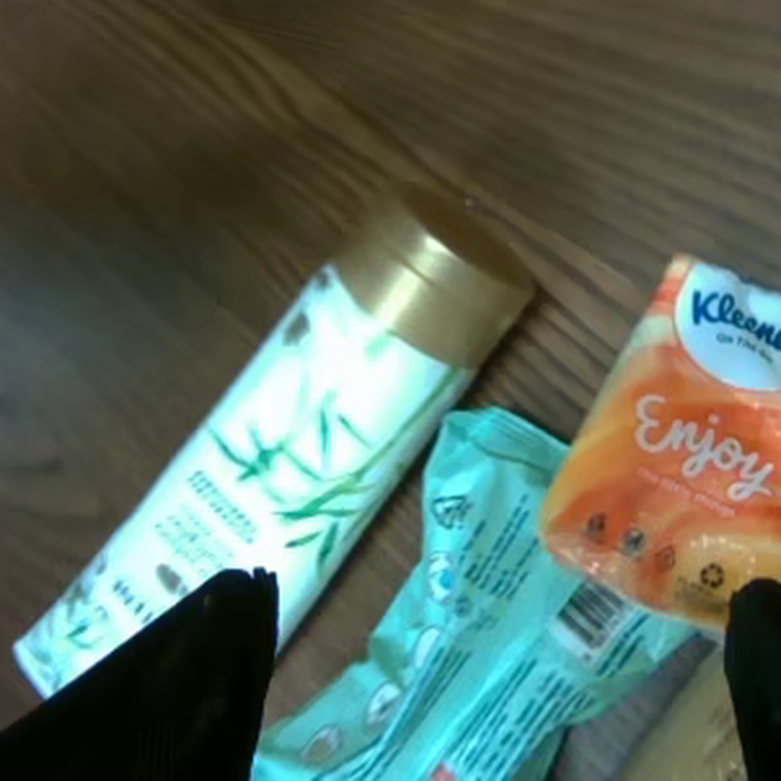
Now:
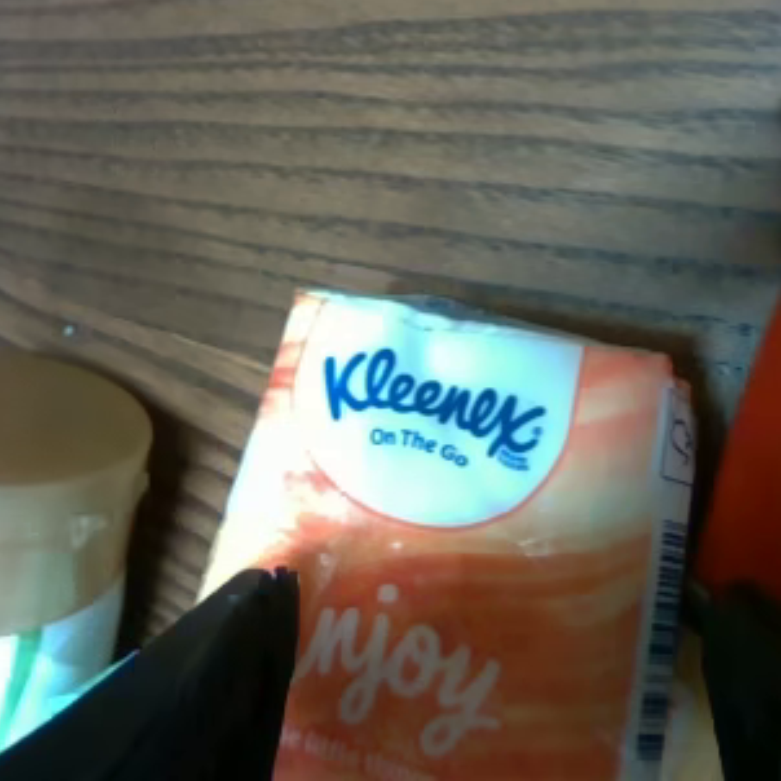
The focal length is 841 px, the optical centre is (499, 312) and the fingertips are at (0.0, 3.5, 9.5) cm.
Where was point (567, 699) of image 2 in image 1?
out of view
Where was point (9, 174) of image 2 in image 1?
[456, 90]
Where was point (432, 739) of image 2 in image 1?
[734, 492]
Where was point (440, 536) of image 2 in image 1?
[750, 395]
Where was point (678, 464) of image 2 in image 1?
out of view
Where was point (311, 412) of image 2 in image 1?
[682, 317]
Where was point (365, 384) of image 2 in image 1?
[718, 309]
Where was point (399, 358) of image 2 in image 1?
[736, 300]
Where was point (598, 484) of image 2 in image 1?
out of view
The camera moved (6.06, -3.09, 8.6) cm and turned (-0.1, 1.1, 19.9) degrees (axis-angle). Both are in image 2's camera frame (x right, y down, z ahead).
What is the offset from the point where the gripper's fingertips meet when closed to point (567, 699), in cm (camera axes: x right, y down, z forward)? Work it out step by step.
Match in image 1: out of view, so can't triangulate
Depth by eye ≈ 8.9 cm
Right of the camera = (x - centre x) × depth / focal length = (567 - 499) × 8.9 / 841 = 0.7 cm
Down from the camera = (y - centre y) × depth / focal length = (699 - 312) × 8.9 / 841 = 4.1 cm
From the fingertips = (right, down, depth) - fingertips = (0.7, 4.1, 8.9) - (0.0, 3.5, 9.5) = (0.7, 0.6, -0.6) cm
If I closed now, would that point be between the fingertips? yes
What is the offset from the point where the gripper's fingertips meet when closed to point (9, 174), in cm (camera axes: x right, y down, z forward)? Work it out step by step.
Match in image 1: (456, 90)
Lens distortion: small
Without the rotation = (456, 90) rotated by (0.1, -1.1, -19.9) degrees = (367, 119)
Shift in x = 367 - 9 = 358 px
Pixels from centre = 367 - 499 = -132 px
Depth = (focal length × move right - pixels from centre × move ahead) / shift = (841 × 6.06 - (-132) × 8.6) / 358 = (5096.46 - (-1135.2)) / 358 = 6231.66 / 358 = 17.4 cm
Right of the camera = (x - centre x) × depth / focal length = (9 - 499) × 17.4 / 841 = -10.1 cm
Down from the camera = (y - centre y) × depth / focal length = (174 - 312) × 17.4 / 841 = -2.9 cm
From the fingertips = (right, down, depth) - fingertips = (-10.1, -2.9, 17.4) - (0.0, 3.5, 9.5) = (-10.1, -6.4, 7.9) cm
If I closed now, would that point be between the fingertips? no
